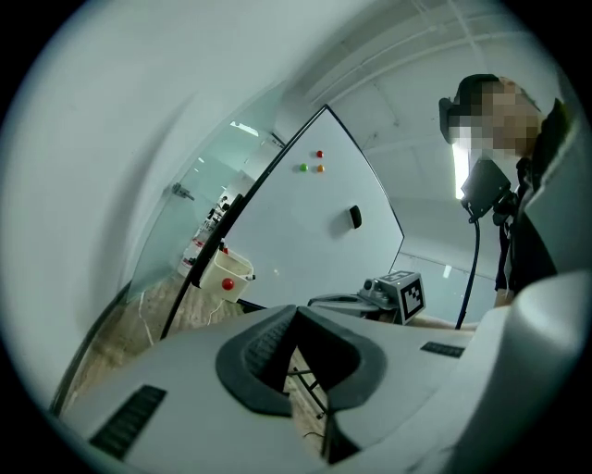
From the camera, how far is the surface at (203, 132)?
A. 0.68 m
B. 5.77 m
C. 1.38 m
D. 2.83 m
A
From the camera, how far is the surface at (406, 286)?
A. 0.26 m
B. 0.17 m
B
From the camera, how far is the surface at (253, 143)?
A. 1.51 m
B. 0.40 m
C. 0.78 m
A
From the camera, how far is the surface at (353, 141)?
A. 0.61 m
B. 0.42 m
A
From the camera, how far is the surface at (368, 297)?
A. 0.21 m
B. 0.12 m
A
From the camera, how far is the surface at (424, 236)?
A. 9.78 m
B. 5.00 m
C. 2.56 m
D. 19.11 m
C
The surface at (167, 242) is how far from the camera?
A. 0.98 m
B. 1.80 m
C. 0.54 m
D. 3.31 m
A
